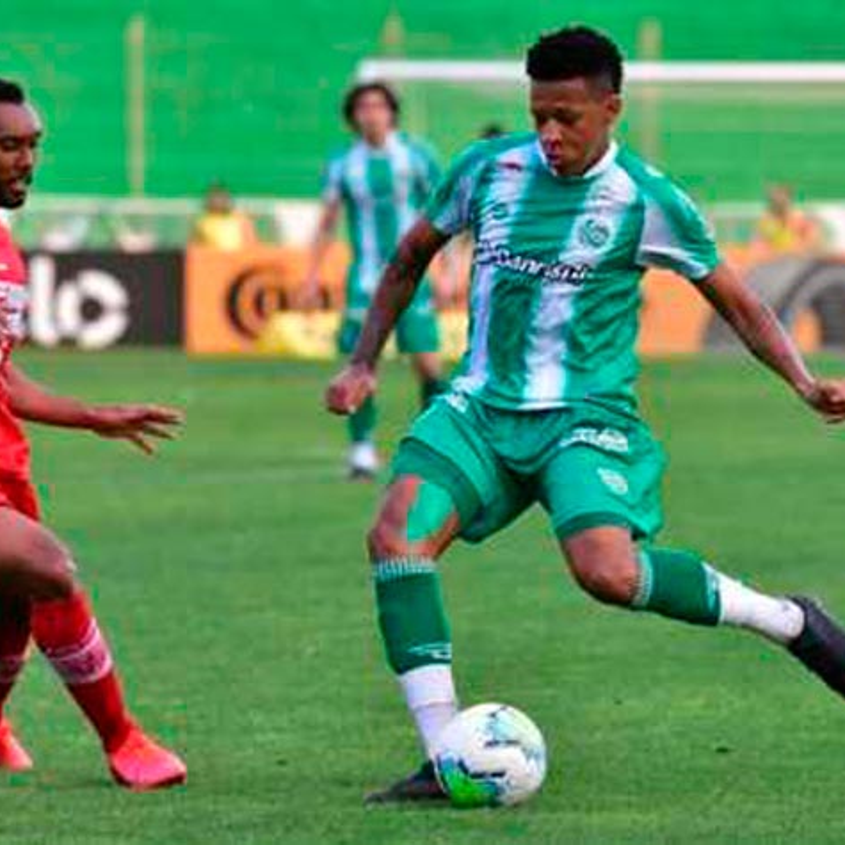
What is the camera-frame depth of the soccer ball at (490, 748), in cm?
1739.1
